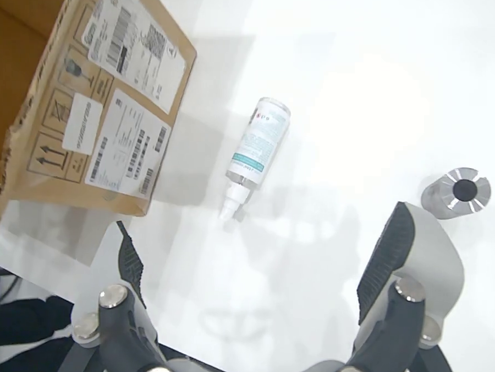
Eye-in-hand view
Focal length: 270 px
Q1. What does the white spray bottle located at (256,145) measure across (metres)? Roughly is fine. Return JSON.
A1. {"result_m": 0.04}

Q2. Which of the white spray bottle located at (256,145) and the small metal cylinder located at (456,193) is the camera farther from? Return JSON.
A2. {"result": "white spray bottle"}

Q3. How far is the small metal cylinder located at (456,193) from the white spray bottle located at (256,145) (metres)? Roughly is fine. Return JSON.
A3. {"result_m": 0.19}

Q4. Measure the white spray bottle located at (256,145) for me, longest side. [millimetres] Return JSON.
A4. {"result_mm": 143}

